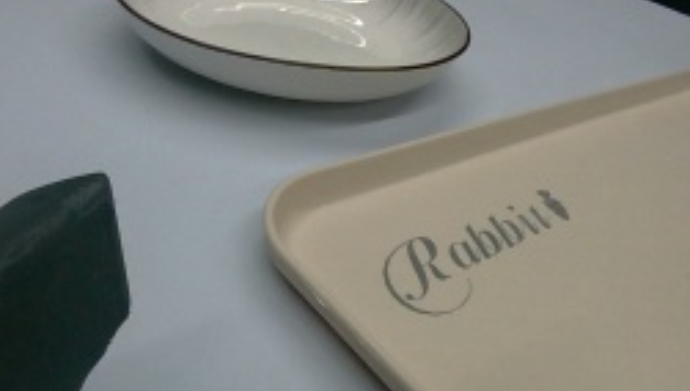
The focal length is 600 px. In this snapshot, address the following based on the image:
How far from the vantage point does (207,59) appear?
0.811 feet

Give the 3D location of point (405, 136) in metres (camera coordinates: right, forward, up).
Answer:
(0.028, 0.275, 0.027)

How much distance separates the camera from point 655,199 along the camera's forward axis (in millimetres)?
264

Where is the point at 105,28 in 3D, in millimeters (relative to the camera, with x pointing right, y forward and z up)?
(-124, 318, 86)

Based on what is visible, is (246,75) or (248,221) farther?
(246,75)

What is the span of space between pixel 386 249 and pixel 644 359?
8.8 centimetres

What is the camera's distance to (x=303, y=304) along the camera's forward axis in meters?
0.174

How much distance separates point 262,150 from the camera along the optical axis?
0.243 meters

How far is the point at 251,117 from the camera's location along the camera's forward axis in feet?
0.872

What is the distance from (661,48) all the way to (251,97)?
1.242ft

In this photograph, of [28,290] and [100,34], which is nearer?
[28,290]

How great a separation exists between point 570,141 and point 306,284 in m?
0.189

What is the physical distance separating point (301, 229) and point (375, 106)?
0.374 ft

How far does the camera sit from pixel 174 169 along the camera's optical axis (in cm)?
22.0

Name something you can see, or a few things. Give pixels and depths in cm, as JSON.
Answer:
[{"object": "bowl", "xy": [290, 17], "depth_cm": 37.1}]

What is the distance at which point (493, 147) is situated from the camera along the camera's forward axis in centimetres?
27.3

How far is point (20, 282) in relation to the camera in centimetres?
6.4

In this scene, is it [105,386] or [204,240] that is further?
[204,240]
